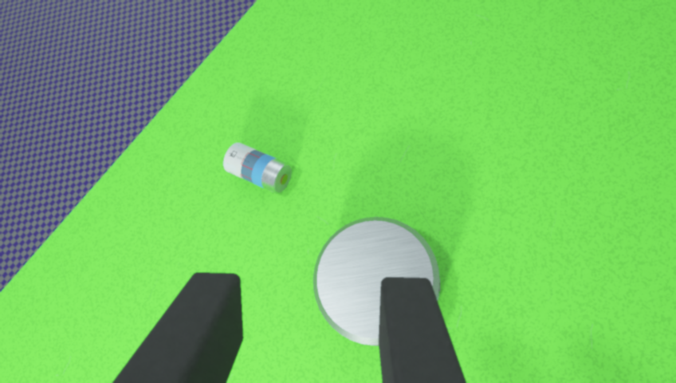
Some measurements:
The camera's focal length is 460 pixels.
Please tell me the depth of the can near (x=363, y=270) as seen from the camera. Give it in m. A rough figure will do.
It's roughly 0.31 metres from the lens.

Judging from the image, how far is the battery near (x=257, y=167) from the can near (x=363, y=270) (m)? A rough figure will do.
It comes to 0.12 metres.

Guess how far the battery near (x=257, y=167) is from the lens. Give it in m. A rough figure will do.
0.36 metres from the camera.

What's the z-distance of the point at (x=402, y=38) from the camera (m)? A rough figure will do.
Around 0.40 metres.

Which is farther from the spot the photo was taken from, the point at (x=573, y=250) or the point at (x=332, y=20)?
I'd go with the point at (x=332, y=20).

